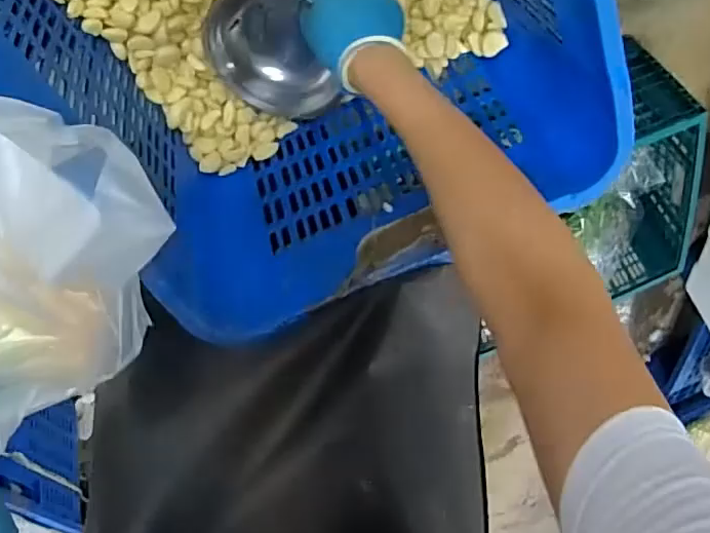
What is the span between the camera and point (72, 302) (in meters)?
0.389

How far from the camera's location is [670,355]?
74.68 inches

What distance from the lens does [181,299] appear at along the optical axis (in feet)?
1.696

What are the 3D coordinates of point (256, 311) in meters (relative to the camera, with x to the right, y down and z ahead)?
(-0.087, 0.040, 0.555)

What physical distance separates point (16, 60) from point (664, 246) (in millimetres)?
1156

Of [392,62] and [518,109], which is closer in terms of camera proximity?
[392,62]

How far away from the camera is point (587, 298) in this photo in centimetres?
35.7

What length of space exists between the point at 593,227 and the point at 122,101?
2.455 feet

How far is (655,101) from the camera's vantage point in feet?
2.940

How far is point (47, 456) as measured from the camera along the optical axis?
112.5 centimetres

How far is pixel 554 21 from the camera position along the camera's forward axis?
19.35 inches

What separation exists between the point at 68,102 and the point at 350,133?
31.3cm

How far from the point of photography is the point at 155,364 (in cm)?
53.6

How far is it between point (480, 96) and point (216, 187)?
29.5 centimetres

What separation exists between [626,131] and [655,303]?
1.345m

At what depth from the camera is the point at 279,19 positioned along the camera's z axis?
616 millimetres

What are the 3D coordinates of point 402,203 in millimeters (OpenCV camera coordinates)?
(45, -57, 583)

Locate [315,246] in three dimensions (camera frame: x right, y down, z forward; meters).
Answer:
(-0.037, -0.019, 0.599)

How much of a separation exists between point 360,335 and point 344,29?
9.87 inches
